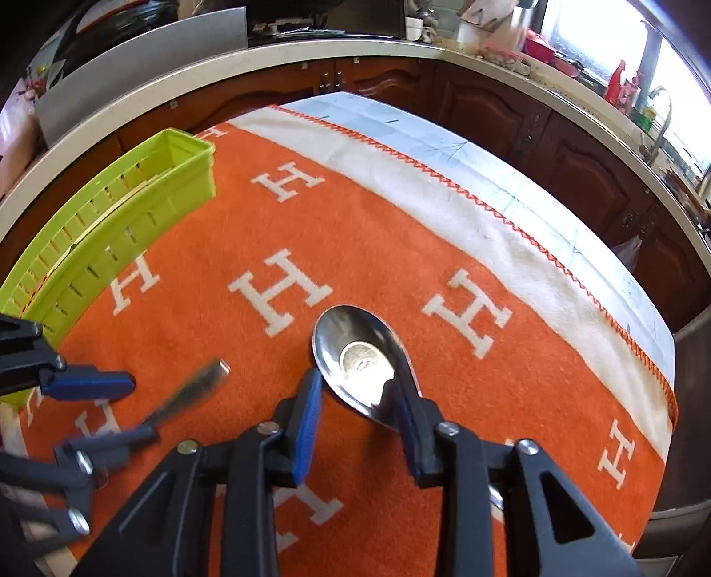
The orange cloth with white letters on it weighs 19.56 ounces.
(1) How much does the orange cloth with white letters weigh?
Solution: The orange cloth weighs 19.56 ounces.
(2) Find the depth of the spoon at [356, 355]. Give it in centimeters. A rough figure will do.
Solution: 13
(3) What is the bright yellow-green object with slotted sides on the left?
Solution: A plastic basket
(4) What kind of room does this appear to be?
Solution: A kitchen
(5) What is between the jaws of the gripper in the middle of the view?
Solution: A metal spoon
